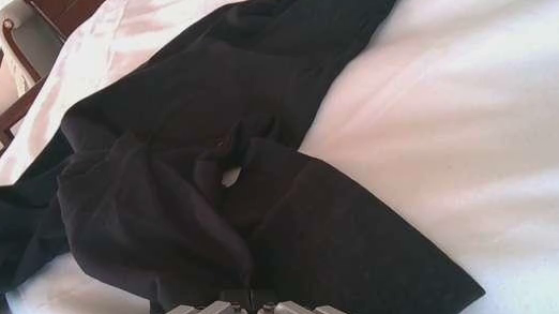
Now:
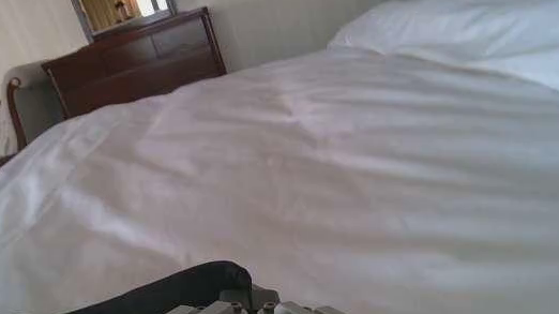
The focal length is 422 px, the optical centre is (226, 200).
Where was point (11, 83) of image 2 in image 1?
[4, 26]
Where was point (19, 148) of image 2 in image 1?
[39, 86]
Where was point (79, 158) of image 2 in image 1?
[113, 29]
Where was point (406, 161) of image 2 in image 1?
out of view
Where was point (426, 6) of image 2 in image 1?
out of view
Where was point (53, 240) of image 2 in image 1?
[130, 64]
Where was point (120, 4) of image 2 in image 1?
out of view
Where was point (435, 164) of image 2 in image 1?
out of view
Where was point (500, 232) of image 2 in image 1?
out of view
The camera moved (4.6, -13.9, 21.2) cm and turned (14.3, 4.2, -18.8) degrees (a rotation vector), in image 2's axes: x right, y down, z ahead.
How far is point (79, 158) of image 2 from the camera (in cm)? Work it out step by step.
Same point in image 1: (113, 29)
Lens distortion: small
With the camera's turn undone = (113, 29) rotated by (-14.3, -4.2, 18.8) degrees = (131, 109)
Shift in x = 131 - 79 = 52 px
Pixels from centre = 131 - 226 = -95 px
Depth = (focal length * move right - pixels from centre * move ahead) / shift = (422 * 4.6 - (-95) * 21.2) / 52 = (1941.2 - (-2014)) / 52 = 3955.2 / 52 = 76.1 cm
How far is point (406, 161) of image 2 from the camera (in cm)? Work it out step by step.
Same point in image 1: out of view, so can't triangulate
Depth ~ 39.6 cm
